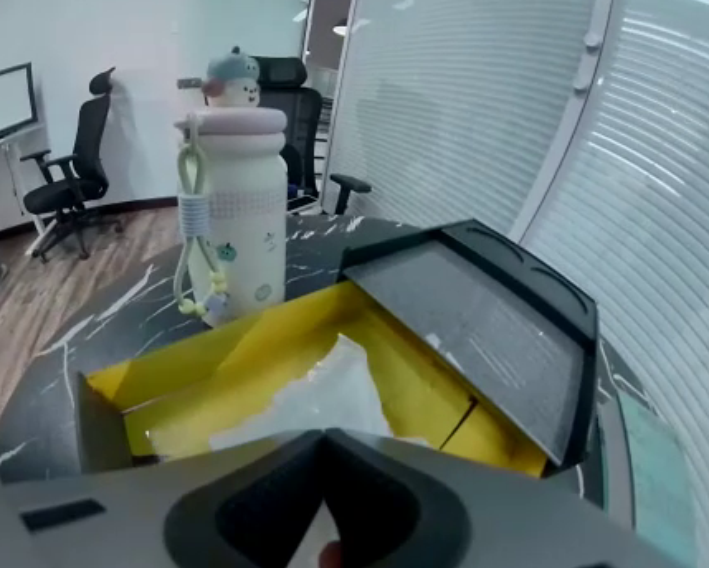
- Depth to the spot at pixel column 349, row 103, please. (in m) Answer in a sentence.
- Relative to the camera, the spot at pixel column 349, row 103 sits at a depth of 1.024 m.
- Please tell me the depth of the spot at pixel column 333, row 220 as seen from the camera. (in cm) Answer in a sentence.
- The range from the camera to the spot at pixel column 333, row 220 is 42.2 cm.
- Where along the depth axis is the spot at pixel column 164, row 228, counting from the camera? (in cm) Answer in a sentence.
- Looking through the camera, the spot at pixel column 164, row 228 is about 155.1 cm away.
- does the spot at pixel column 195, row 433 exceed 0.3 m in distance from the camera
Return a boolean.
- false
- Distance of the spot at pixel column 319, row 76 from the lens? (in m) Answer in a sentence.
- Seen from the camera, the spot at pixel column 319, row 76 lies at a depth of 1.666 m.
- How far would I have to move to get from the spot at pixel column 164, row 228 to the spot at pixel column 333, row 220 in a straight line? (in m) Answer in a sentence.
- The real-world distance between the spot at pixel column 164, row 228 and the spot at pixel column 333, row 220 is approximately 1.818 m.
